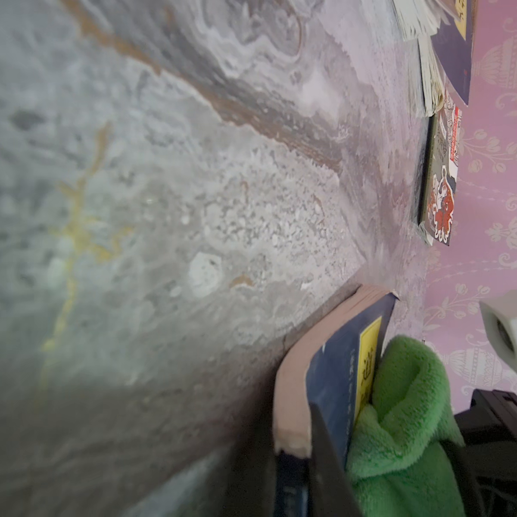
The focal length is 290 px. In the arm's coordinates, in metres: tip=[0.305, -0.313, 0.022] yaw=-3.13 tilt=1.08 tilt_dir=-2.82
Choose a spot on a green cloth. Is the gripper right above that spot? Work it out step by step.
Green cloth: pixel (400, 472)
Where the gripper would land: (271, 408)
Offset right in the image ≈ 0.062 m
Offset up in the image ≈ -0.064 m
Image right, in the arm's axes = (cos(yaw), sin(yaw)) = (cos(-3.13), sin(-3.13)) = (-1.000, -0.012)
Image up, in the arm's axes = (-sin(yaw), cos(yaw)) = (0.012, -1.000)
Move = offset right * image right + offset up * image up = 0.062 * (-1.000, -0.012) + (-0.064) * (0.012, -1.000) = (-0.063, 0.063) m
Goal = tip + move = (0.305, -0.313) + (-0.063, 0.063) = (0.242, -0.250) m
Distance to move = sqrt((-0.063)^2 + 0.063^2) = 0.089 m
Lined up (within 0.02 m)? 0.089 >= 0.02, so no
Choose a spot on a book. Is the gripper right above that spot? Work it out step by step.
Book: pixel (328, 365)
Where the gripper would land: (271, 408)
Offset right in the image ≈ 0.025 m
Offset up in the image ≈ 0.006 m
Image right, in the arm's axes = (cos(yaw), sin(yaw)) = (cos(-3.13), sin(-3.13)) = (-1.000, -0.012)
Image up, in the arm's axes = (-sin(yaw), cos(yaw)) = (0.012, -1.000)
Move = offset right * image right + offset up * image up = 0.025 * (-1.000, -0.012) + 0.006 * (0.012, -1.000) = (-0.025, -0.006) m
Goal = tip + move = (0.305, -0.313) + (-0.025, -0.006) = (0.280, -0.319) m
Distance to move = sqrt((-0.025)^2 + (-0.006)^2) = 0.026 m
Lined up (within 0.02 m)? 0.026 >= 0.02, so no
